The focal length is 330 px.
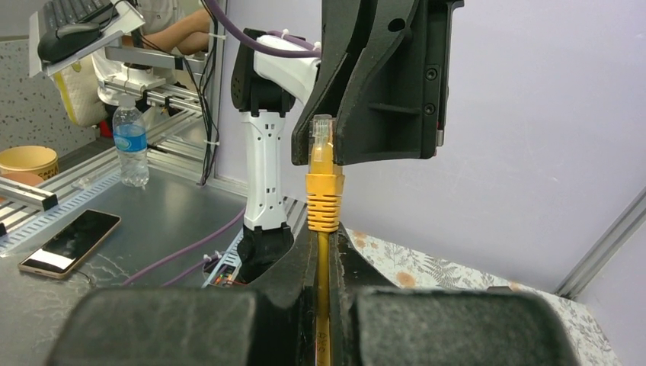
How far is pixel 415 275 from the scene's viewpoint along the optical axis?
0.776 metres

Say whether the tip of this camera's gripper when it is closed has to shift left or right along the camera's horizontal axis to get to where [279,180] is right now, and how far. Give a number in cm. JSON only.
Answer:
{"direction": "left", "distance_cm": 7.8}

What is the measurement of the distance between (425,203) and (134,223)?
26.89 inches

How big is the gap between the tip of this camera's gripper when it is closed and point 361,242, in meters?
0.699

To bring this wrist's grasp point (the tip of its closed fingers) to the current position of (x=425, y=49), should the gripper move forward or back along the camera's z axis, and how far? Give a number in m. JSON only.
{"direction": "forward", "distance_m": 0.022}

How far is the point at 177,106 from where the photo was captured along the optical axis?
1275 millimetres

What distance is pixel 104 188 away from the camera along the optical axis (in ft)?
2.538

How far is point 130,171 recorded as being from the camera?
30.78 inches

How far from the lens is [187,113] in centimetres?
123.0

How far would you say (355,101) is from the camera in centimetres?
13.3

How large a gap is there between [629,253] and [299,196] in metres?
0.796

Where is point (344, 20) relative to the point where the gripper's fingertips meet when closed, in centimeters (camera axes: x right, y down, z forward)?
(1.0, -10.3, 1.7)

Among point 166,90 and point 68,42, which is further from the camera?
point 166,90

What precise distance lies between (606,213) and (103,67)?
1.687 m

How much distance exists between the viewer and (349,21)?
0.540 feet

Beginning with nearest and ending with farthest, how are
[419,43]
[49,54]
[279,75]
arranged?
1. [419,43]
2. [279,75]
3. [49,54]

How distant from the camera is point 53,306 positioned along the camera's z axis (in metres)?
0.515

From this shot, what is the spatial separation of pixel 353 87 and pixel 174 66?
0.748m

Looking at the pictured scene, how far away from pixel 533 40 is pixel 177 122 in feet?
3.482

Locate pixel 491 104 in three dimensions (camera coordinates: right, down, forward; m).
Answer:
(0.356, -0.178, 0.705)

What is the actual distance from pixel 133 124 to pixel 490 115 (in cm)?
79.0

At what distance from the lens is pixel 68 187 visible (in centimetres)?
74.8

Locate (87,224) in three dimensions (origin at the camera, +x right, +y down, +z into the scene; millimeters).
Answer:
(-480, 76, 655)

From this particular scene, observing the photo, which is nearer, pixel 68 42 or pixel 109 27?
pixel 68 42

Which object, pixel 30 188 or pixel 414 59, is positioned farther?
pixel 30 188

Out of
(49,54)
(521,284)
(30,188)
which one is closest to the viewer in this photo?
(49,54)

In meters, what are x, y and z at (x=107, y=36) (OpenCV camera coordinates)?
(-0.349, -0.239, 0.520)
